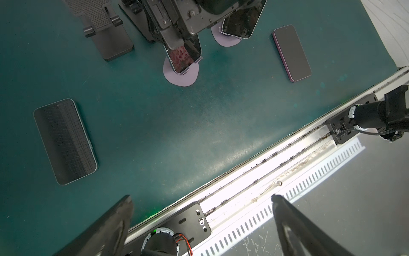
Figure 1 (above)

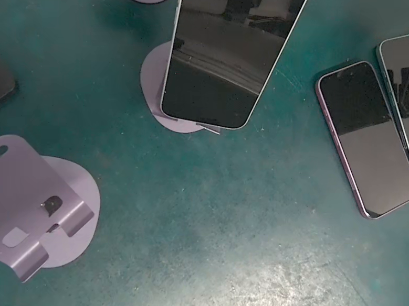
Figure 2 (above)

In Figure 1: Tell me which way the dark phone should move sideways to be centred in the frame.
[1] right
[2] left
1
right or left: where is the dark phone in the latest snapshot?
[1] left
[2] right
2
